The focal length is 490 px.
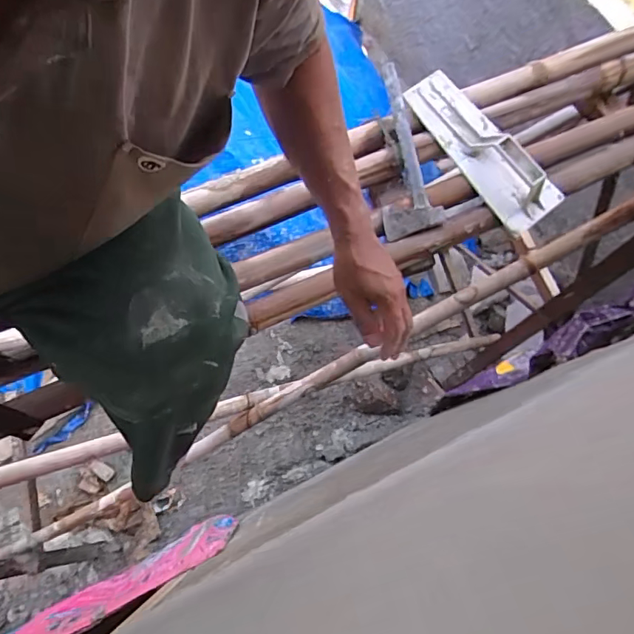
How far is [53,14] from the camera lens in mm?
174

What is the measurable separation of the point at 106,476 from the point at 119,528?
0.742 feet

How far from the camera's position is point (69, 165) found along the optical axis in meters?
0.264

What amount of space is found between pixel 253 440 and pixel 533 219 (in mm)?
1698

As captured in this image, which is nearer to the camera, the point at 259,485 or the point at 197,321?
the point at 197,321

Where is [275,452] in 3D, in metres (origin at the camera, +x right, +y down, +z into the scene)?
(-0.185, 0.602, 2.184)

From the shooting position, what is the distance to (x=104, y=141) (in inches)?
10.28

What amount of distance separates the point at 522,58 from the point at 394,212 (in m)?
1.856

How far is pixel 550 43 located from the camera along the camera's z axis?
6.646 feet

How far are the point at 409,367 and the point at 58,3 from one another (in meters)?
2.276

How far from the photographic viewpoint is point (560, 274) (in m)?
2.342

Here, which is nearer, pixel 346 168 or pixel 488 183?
pixel 346 168

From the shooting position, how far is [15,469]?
1.006 m

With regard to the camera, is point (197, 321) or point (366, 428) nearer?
point (197, 321)

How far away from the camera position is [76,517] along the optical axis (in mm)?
1582

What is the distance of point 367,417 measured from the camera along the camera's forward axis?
2241 mm

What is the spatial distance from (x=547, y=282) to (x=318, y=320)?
101.0 cm

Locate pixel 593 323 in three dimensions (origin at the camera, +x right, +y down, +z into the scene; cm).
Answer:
(68.5, 1.6, 121.8)

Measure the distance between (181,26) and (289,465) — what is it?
2.087 m

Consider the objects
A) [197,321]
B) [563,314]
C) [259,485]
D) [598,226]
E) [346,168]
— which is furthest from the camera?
[259,485]

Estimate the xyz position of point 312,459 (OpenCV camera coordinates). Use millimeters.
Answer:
(-18, 634, 2180)

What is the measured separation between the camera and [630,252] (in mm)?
1358

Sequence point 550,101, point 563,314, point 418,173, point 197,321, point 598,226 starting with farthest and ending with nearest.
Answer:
1. point 563,314
2. point 598,226
3. point 550,101
4. point 418,173
5. point 197,321
